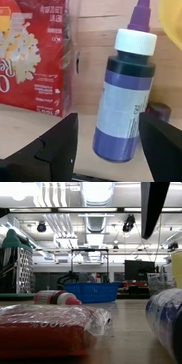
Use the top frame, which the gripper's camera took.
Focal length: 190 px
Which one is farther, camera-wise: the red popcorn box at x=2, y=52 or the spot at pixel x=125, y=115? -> the red popcorn box at x=2, y=52
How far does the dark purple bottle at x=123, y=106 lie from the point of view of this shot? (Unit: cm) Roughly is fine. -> 13 cm
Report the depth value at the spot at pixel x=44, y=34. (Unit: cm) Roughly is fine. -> 15 cm
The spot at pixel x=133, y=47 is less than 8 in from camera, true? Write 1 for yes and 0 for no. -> 1
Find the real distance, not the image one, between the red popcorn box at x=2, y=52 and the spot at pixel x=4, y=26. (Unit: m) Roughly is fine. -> 0.02 m
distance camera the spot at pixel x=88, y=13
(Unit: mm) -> 158 mm
